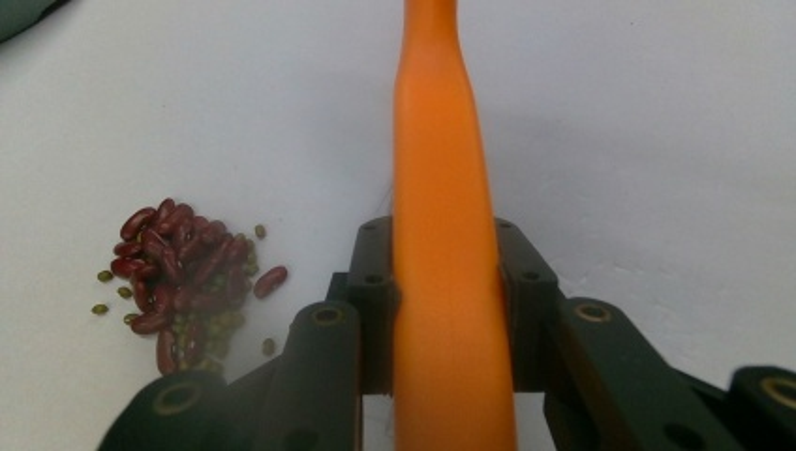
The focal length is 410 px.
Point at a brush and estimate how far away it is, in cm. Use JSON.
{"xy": [442, 141], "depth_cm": 9.7}
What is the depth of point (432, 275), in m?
0.083
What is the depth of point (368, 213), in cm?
16.8
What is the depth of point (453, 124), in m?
0.100
